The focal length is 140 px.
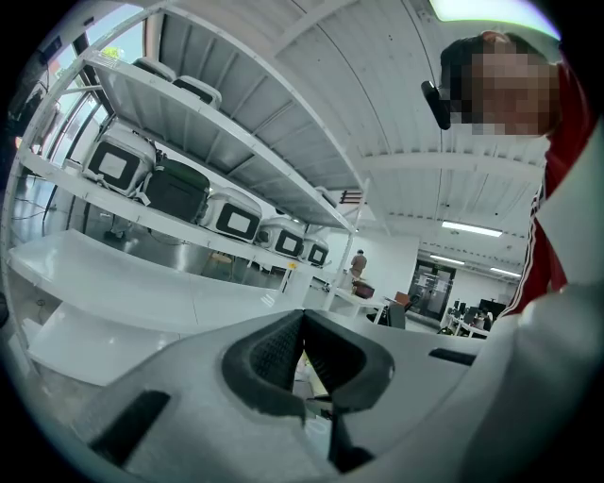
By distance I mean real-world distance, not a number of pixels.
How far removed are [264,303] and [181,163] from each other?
1054mm

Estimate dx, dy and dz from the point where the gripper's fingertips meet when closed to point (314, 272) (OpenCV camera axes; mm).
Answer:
(84, 166, 825)

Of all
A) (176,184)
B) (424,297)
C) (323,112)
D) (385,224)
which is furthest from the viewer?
(424,297)

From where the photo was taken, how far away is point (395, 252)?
168.74 inches

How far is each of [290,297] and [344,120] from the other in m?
2.402

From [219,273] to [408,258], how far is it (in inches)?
209.54

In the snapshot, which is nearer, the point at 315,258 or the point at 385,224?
the point at 315,258

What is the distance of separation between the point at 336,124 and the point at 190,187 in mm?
1988

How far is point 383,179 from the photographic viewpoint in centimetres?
245.0

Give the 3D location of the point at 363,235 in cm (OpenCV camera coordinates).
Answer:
(241.7, -16.0, 519.6)

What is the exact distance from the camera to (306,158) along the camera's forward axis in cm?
116.8

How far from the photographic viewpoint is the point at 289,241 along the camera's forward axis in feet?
3.180

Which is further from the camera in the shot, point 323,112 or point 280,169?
point 323,112

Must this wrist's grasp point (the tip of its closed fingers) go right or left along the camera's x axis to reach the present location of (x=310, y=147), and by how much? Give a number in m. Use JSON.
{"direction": "right", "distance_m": 0.064}

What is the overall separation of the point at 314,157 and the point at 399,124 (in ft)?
4.443

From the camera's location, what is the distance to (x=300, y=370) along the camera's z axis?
0.428 metres

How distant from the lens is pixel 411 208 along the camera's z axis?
2.856 meters

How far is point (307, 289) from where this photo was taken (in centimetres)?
165.2

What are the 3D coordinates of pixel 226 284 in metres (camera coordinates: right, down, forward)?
(-0.627, 0.377, 1.081)

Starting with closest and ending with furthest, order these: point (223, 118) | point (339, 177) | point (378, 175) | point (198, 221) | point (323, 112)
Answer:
point (223, 118)
point (198, 221)
point (339, 177)
point (323, 112)
point (378, 175)

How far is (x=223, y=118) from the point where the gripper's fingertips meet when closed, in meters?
0.656

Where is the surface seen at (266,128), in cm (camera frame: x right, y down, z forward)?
(-26.8, -86.9, 93.1)

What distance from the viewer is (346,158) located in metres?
0.969

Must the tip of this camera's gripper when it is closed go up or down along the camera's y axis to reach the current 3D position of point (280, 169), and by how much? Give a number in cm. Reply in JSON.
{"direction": "up", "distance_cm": 38.2}

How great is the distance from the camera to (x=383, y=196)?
9.852 feet

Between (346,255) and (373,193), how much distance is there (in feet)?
7.612

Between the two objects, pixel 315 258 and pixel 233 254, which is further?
pixel 315 258
